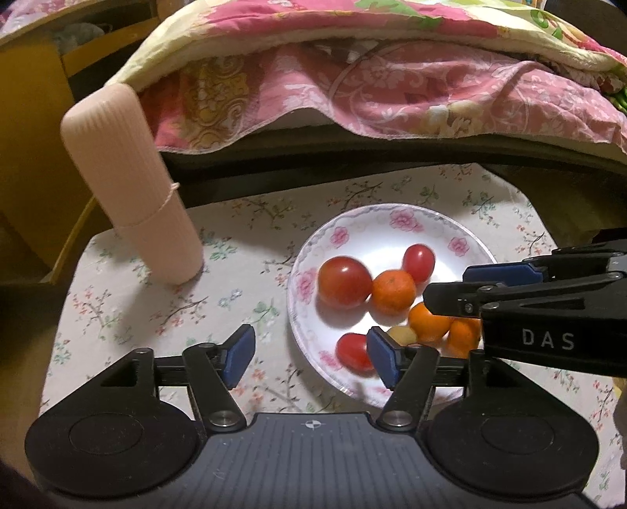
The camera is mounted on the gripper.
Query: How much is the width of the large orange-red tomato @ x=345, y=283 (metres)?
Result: My estimate is 0.041 meters.
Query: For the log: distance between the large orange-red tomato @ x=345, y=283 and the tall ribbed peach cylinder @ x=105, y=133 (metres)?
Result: Approximately 0.192 meters.
